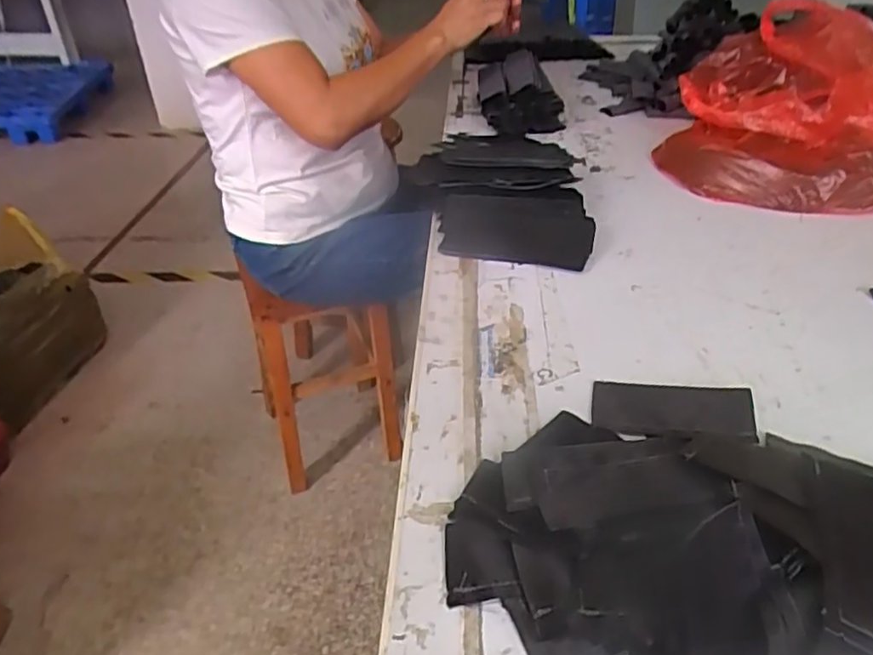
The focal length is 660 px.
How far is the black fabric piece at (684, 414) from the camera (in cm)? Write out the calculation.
Edges: (591, 406), (755, 415)
Real size ~ 12.1 cm
Apparent size = sqrt((755 - 591)**2 + (415 - 406)**2) = 164 px
Depth = focal length * real size / apparent size = 660 * 12.1 / 164 = 48.7 cm
